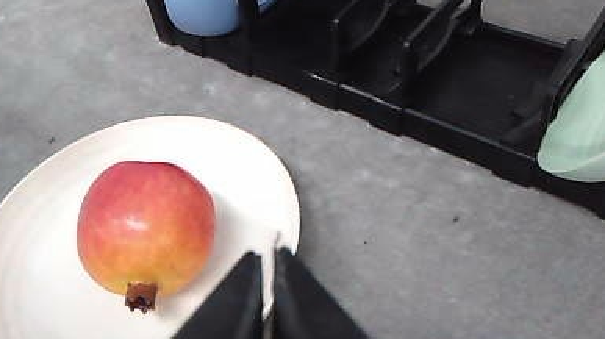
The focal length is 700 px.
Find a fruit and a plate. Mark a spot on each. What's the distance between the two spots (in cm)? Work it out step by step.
Fruit: pixel (146, 225), depth ≈ 38.4 cm
Plate: pixel (25, 271), depth ≈ 43.7 cm
Offset across the image ≈ 9.1 cm
Depth offset = 43.7 - 38.4 = 5.3 cm
Straight-line distance = √(offset across the image² + depth offset²) = √(9.1² + 5.3²) = 10.5 cm
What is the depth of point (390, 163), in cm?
46.2
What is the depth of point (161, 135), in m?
0.49
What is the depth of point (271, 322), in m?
0.11
